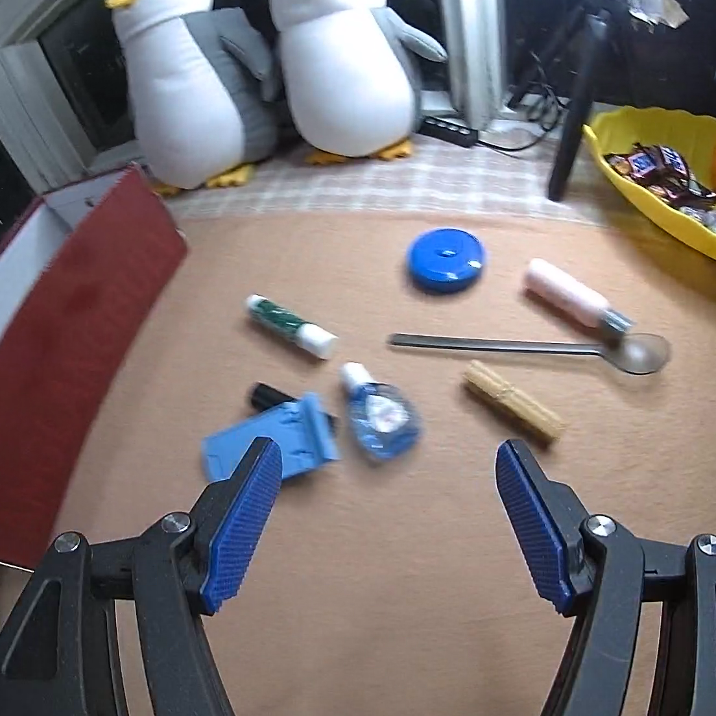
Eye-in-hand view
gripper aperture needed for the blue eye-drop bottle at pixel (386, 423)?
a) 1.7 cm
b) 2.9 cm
b
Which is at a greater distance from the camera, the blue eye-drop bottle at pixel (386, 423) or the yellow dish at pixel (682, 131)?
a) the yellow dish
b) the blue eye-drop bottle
a
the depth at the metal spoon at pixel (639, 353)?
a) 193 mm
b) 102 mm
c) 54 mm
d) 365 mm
a
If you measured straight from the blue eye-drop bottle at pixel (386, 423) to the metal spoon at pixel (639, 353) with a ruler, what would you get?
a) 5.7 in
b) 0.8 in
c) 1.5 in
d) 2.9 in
a
